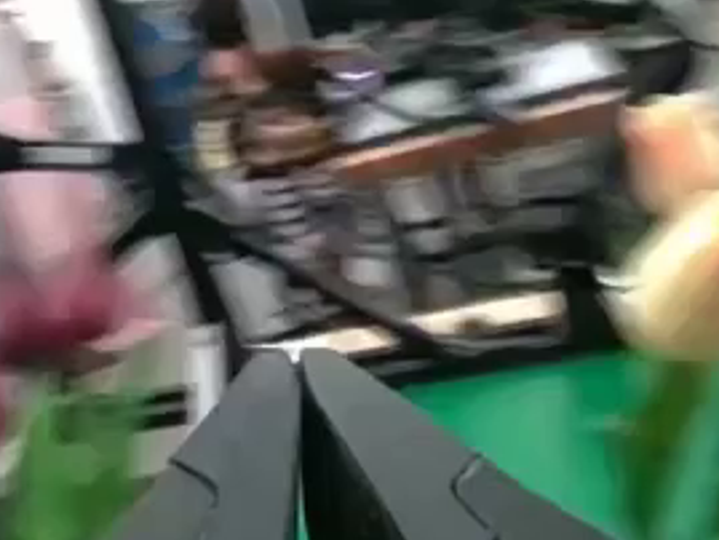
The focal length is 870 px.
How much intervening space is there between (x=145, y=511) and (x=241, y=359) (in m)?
0.879

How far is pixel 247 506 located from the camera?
0.215 ft

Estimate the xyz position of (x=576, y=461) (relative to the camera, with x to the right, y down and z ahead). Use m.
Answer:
(0.158, 0.143, 0.696)

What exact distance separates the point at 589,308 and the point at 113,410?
0.574 m

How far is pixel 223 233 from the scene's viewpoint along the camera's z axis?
0.907 m

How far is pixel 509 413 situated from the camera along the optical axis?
2.602ft

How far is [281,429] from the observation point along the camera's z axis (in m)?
0.081

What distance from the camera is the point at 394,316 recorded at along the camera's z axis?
93.6cm

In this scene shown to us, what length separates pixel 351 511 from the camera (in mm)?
90

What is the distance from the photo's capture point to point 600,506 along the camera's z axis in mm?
638

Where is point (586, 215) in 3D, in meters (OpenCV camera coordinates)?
(0.199, -0.050, 0.826)

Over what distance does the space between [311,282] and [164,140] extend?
21.8 cm

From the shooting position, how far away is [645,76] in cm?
92.4

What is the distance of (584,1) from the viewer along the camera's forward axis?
0.811m

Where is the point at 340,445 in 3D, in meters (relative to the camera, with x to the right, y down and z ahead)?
(-0.002, 0.018, 0.091)
